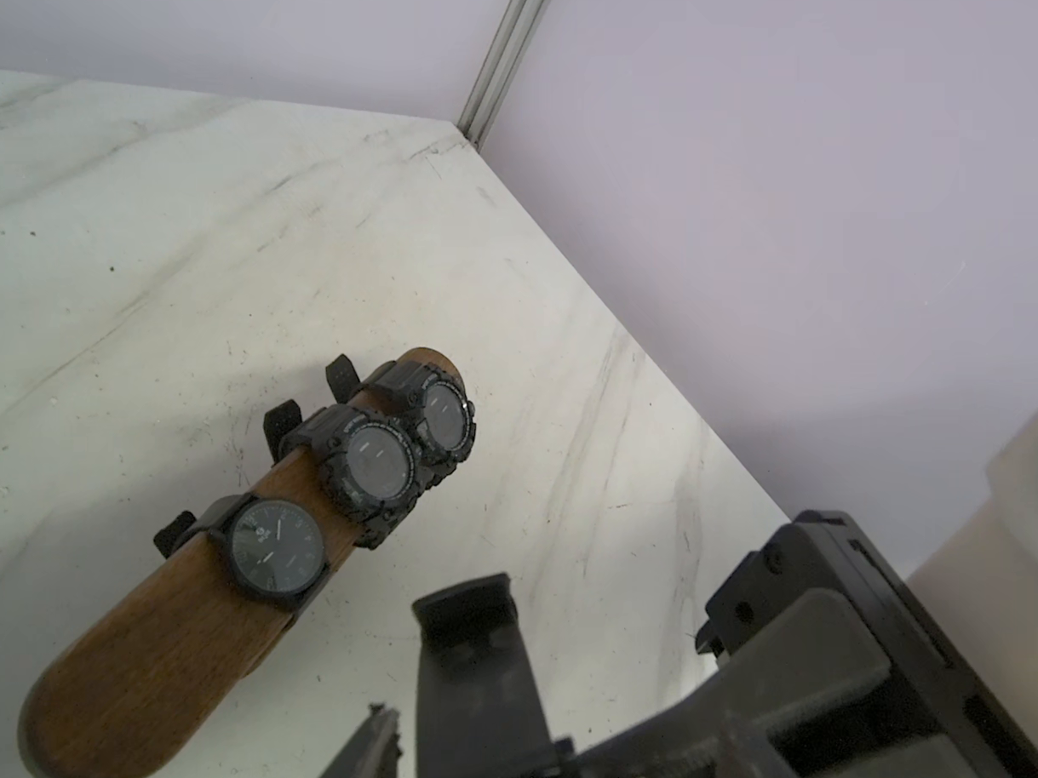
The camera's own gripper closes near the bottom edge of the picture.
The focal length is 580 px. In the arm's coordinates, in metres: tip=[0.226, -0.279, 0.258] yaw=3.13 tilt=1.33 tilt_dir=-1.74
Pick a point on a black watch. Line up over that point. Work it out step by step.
Black watch: at (262, 530)
Spot straight below the gripper: (547, 758)
Offset right in the image ≈ -0.058 m
Offset up in the image ≈ 0.111 m
Image right, in the arm's axes = (cos(yaw), sin(yaw)) = (cos(3.13), sin(3.13)) = (-1.000, 0.012)
Image up, in the arm's axes = (-sin(yaw), cos(yaw)) = (-0.012, -1.000)
Move = offset right × image right + offset up × image up = -0.058 × (-1.000, 0.012) + 0.111 × (-0.012, -1.000) = (0.057, -0.112) m
New position = tip + move = (0.226, -0.279) + (0.057, -0.112) = (0.283, -0.391) m
Distance to move = √(0.057² + (-0.112)²) = 0.126 m
Lined up already (within 0.02 m)? 0.126 ≥ 0.02, so no
